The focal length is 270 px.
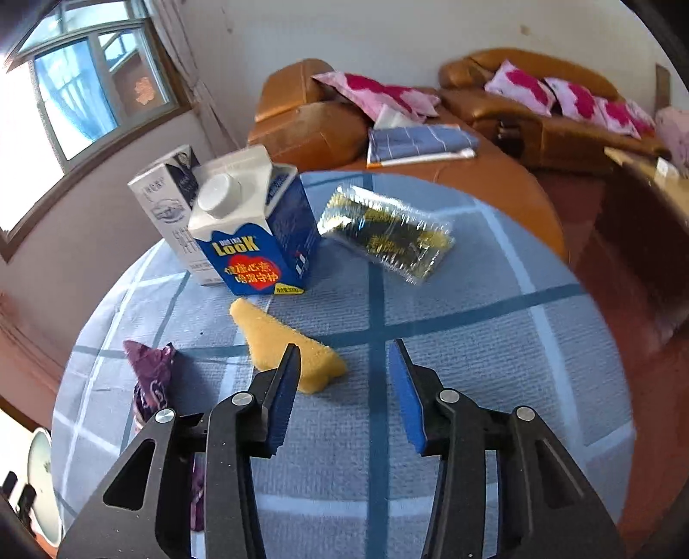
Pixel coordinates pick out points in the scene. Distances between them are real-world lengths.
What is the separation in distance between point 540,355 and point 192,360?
244 millimetres

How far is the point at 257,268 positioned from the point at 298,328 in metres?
0.056

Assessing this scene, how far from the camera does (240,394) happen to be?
0.077m

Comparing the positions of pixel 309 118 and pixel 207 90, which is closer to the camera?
pixel 309 118

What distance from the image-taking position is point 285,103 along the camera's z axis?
3.037ft

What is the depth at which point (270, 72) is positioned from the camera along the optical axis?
5.492 feet

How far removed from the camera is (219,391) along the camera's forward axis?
162 millimetres

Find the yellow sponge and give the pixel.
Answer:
(285,339)

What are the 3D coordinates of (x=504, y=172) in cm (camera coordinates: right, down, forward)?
(49.7, -33.5, 64.8)

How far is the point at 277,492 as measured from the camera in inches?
4.27

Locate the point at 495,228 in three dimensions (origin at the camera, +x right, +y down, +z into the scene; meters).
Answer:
(0.127, -0.044, 0.190)

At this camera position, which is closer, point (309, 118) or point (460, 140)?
point (460, 140)

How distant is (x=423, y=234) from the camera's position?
185mm

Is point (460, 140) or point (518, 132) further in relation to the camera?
point (518, 132)

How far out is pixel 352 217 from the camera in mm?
229

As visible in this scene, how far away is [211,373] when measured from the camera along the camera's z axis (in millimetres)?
173

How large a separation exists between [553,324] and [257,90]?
2500mm

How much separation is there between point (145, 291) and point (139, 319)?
1.83 inches
